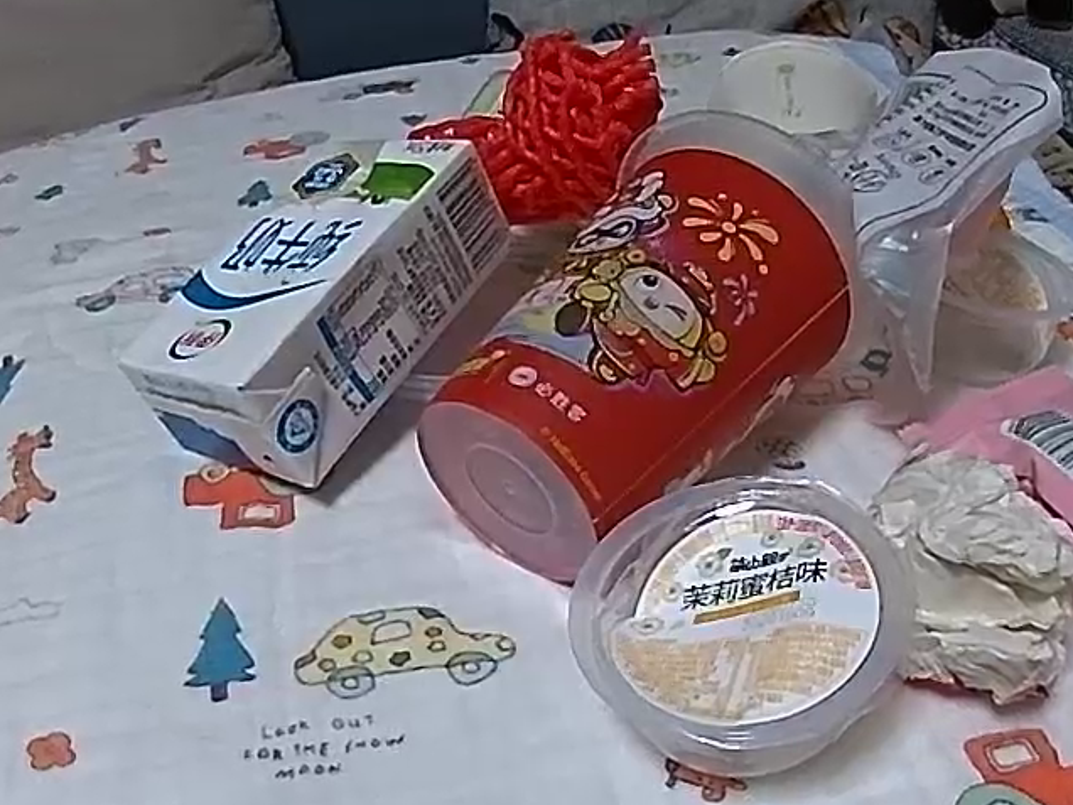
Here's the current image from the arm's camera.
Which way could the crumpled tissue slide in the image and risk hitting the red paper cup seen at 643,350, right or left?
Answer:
left
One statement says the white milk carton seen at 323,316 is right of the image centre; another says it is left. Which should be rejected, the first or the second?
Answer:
the first
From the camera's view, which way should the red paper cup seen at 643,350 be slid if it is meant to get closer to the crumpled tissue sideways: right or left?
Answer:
right
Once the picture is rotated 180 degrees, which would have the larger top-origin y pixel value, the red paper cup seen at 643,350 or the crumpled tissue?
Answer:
the red paper cup
